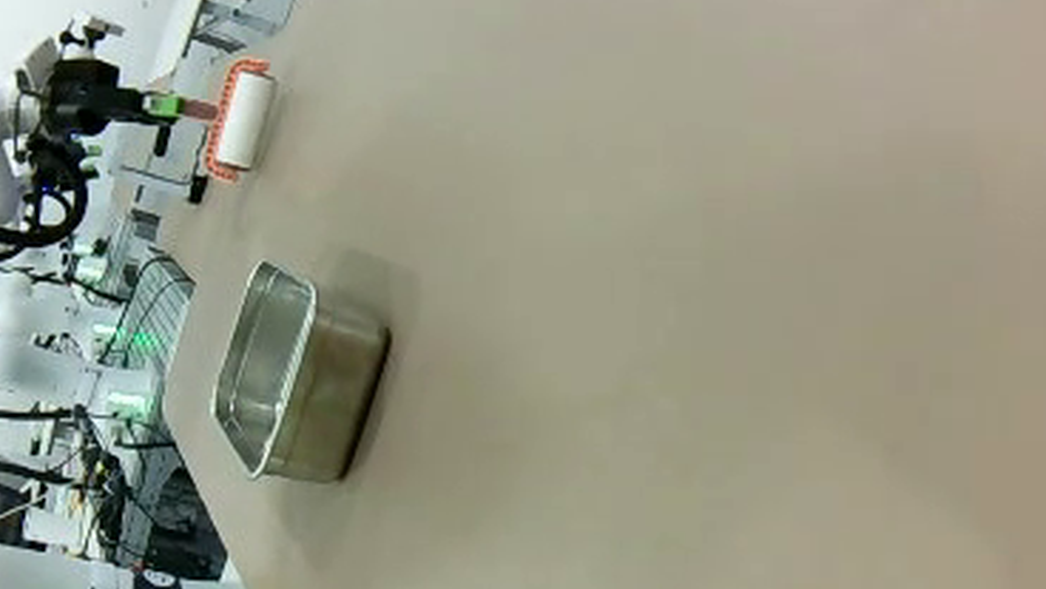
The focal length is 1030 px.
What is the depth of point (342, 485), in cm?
64.0
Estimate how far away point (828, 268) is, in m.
0.326
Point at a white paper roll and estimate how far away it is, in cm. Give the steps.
Position in the image: (251, 101)
Endpoints: (232, 163), (257, 75)
Size in pixels = √((257 - 232)² + (163 - 75)²) = 91 px
Real size ≈ 10.0 cm
Depth = focal length · real size / size in pixels = 1030 · 10.0 / 91 = 113.2 cm
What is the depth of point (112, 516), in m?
2.257
